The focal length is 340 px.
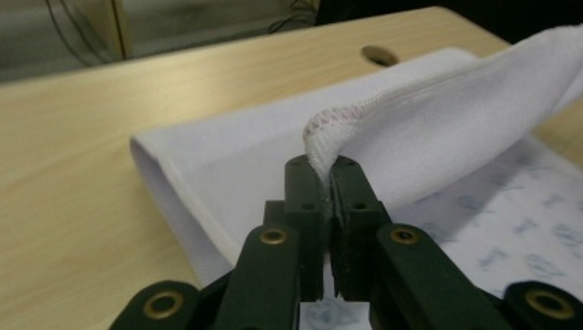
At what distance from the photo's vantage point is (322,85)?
35.6 cm

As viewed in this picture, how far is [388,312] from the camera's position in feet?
0.22

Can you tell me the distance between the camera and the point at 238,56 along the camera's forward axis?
36.5 centimetres

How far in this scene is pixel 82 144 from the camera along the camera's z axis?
249 millimetres

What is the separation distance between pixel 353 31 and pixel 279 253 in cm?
44.4

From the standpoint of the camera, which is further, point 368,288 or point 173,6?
point 173,6

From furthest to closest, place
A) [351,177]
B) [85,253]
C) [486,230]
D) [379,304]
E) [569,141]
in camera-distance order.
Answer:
[569,141] > [486,230] > [85,253] > [351,177] > [379,304]

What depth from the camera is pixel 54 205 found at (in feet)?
0.70

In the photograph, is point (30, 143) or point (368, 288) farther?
point (30, 143)

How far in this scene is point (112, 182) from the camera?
23.3 cm

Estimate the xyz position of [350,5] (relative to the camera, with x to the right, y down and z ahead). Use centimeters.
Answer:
(23.9, -64.8, 135.6)

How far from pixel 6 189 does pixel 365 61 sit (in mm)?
365

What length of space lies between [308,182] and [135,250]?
0.518 ft

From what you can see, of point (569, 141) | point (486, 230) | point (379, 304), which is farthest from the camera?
point (569, 141)

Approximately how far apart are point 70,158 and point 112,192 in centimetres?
4.5

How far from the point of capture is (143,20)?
1566 mm

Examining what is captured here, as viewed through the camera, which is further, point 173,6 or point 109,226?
point 173,6

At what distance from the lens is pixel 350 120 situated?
4.44 inches

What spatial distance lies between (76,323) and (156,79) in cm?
21.5

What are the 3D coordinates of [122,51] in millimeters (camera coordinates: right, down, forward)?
(-684, -459, 1343)

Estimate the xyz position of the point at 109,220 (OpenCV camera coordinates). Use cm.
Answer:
(-11.7, 3.6, 21.4)

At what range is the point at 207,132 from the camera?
26.5cm

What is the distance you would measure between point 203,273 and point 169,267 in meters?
0.02
